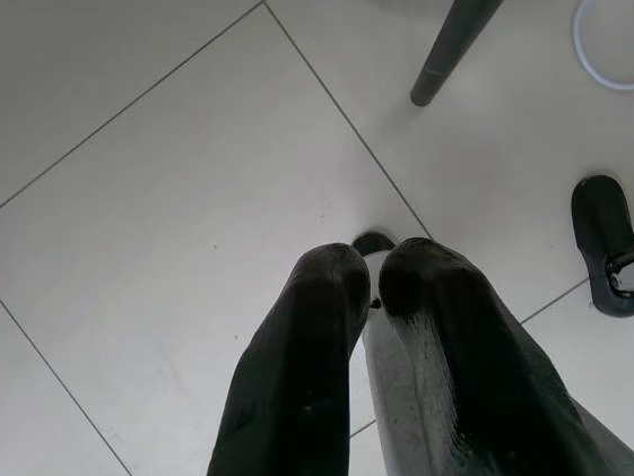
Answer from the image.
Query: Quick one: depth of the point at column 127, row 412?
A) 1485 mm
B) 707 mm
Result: B) 707 mm
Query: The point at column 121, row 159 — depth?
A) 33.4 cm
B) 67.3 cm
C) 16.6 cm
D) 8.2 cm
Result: B) 67.3 cm
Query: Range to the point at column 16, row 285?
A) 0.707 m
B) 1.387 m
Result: A) 0.707 m
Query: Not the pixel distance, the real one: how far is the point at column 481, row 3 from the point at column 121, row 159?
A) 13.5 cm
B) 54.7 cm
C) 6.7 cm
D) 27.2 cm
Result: B) 54.7 cm
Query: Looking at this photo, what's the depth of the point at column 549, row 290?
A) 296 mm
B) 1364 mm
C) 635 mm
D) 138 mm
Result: C) 635 mm
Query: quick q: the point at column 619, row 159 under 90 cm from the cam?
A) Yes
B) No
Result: A) Yes
